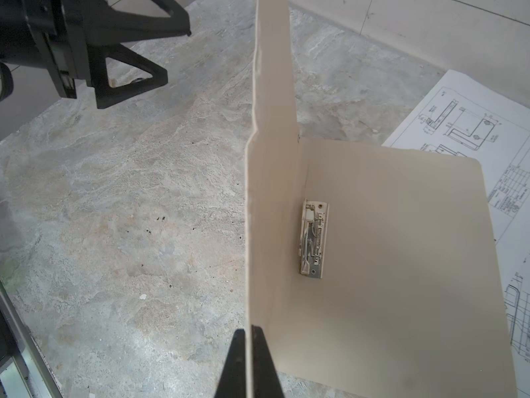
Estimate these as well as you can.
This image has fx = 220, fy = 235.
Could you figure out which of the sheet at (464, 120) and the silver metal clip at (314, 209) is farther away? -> The sheet.
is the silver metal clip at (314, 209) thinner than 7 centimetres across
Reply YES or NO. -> YES.
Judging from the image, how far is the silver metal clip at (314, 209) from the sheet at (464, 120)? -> ~12.2 inches.
